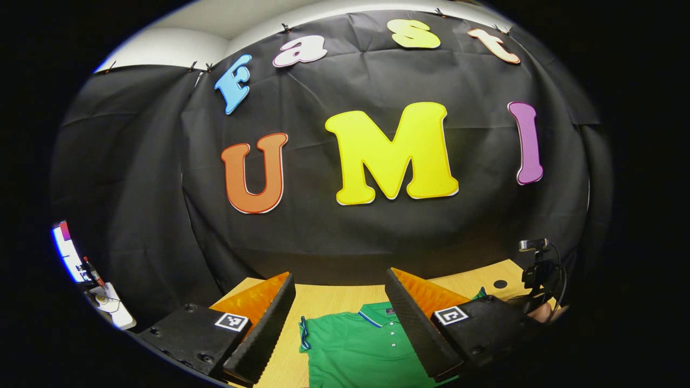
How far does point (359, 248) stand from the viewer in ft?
1.467

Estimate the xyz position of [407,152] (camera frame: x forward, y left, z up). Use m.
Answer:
(0.373, -0.148, 0.116)

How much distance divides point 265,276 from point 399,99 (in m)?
0.777

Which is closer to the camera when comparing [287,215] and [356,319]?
[356,319]

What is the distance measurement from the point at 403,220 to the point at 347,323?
343 millimetres

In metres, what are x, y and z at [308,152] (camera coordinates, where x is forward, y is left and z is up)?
(0.433, 0.095, 0.129)

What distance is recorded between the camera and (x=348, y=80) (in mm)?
370

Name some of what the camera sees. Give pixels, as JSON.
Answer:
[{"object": "lit screen", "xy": [64, 250]}, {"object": "shirt", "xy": [356, 350]}]

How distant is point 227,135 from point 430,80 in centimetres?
67.6

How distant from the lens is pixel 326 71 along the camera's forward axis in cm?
37.3

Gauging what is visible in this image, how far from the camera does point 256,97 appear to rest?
1.410 feet

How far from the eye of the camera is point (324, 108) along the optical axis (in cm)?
40.0

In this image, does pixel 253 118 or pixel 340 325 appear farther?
pixel 253 118

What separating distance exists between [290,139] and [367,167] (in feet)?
0.754

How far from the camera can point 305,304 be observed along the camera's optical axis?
40.4 centimetres

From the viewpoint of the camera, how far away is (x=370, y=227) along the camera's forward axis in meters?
0.434

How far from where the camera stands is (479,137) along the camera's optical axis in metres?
0.315

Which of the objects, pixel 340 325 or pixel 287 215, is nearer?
pixel 340 325
